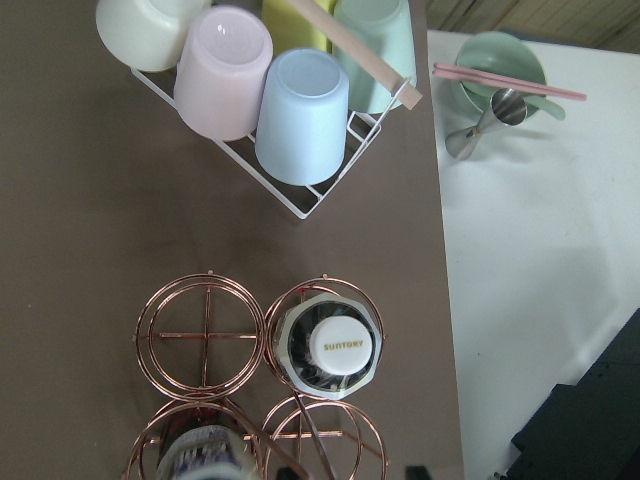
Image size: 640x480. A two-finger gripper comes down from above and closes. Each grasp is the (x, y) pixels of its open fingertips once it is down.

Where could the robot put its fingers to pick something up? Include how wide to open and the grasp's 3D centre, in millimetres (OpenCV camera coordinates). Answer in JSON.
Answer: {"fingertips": [[487, 91], [509, 139]], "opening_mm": 68, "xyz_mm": [223, -160, 582]}

